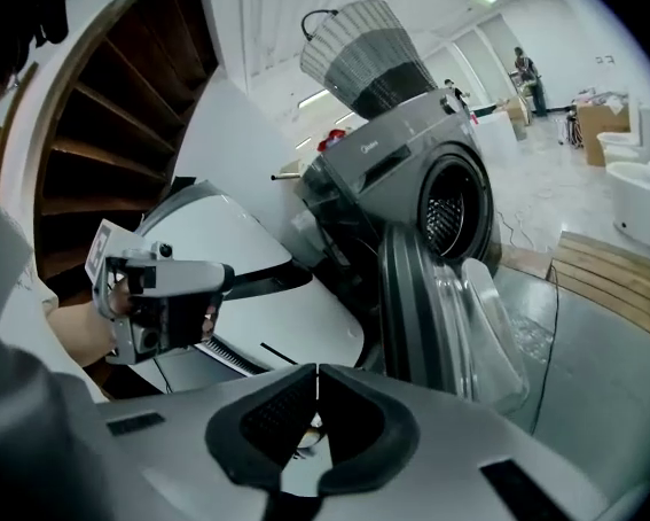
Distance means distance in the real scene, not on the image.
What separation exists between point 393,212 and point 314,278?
1.104 feet

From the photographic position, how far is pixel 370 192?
1.262 feet

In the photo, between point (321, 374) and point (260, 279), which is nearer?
point (321, 374)

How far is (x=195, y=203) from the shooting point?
0.36 meters

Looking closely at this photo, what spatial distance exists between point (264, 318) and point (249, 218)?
0.30 meters

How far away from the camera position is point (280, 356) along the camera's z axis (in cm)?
43.3

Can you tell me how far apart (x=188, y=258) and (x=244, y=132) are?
1601mm

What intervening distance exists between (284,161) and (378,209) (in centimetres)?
149.0

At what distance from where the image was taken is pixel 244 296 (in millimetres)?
397

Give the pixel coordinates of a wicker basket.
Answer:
(372,51)

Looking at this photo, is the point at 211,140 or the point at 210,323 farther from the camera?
the point at 211,140

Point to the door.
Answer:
(428,310)

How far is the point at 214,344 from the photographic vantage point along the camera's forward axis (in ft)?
1.17

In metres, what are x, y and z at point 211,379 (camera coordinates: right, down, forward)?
(-0.304, 0.312, 0.349)

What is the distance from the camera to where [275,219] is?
1.57 metres

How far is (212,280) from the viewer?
0.12m

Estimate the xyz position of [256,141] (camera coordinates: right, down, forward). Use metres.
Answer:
(-0.626, -1.111, 1.387)

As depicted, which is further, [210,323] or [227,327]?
[227,327]

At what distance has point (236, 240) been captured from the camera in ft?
1.36
